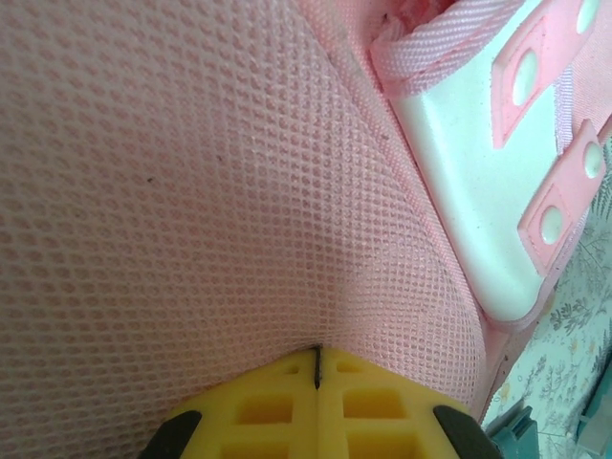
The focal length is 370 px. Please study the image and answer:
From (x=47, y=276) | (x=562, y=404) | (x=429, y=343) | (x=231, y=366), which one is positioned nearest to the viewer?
(x=47, y=276)

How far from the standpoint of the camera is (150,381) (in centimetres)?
7.4

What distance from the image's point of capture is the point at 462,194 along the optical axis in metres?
0.10

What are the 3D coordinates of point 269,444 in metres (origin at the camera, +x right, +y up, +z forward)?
(-0.006, -0.034, 0.058)

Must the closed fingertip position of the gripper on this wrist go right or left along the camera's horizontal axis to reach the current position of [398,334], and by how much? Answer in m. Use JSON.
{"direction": "right", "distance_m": 0.023}

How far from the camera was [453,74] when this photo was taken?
89mm

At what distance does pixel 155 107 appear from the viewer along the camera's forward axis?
0.206 ft

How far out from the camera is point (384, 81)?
0.09 m

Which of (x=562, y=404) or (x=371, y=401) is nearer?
(x=371, y=401)

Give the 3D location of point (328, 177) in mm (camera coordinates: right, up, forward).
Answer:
(4, 12, 82)

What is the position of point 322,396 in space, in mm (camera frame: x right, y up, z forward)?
(2, -30, 68)

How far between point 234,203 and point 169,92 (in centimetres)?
2.3

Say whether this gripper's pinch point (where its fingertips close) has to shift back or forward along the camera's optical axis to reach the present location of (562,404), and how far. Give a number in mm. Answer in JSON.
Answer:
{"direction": "forward", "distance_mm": 296}

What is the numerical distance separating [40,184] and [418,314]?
9.0 centimetres

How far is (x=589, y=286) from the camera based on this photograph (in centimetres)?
38.4

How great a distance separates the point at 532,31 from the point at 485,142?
0.03m

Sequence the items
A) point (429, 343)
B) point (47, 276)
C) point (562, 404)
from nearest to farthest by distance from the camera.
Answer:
point (47, 276)
point (429, 343)
point (562, 404)

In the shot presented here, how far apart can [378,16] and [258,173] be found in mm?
47

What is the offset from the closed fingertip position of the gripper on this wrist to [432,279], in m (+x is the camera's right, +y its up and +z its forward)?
(0.032, 0.021, 0.009)

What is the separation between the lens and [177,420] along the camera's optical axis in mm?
61

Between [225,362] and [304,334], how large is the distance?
0.069 ft

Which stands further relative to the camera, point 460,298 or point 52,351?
point 460,298

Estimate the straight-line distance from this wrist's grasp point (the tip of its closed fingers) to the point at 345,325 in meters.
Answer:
0.01

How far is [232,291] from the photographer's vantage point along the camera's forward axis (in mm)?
80

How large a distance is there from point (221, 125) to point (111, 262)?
31mm

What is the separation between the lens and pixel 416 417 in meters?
0.06

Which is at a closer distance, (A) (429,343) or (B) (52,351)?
(B) (52,351)
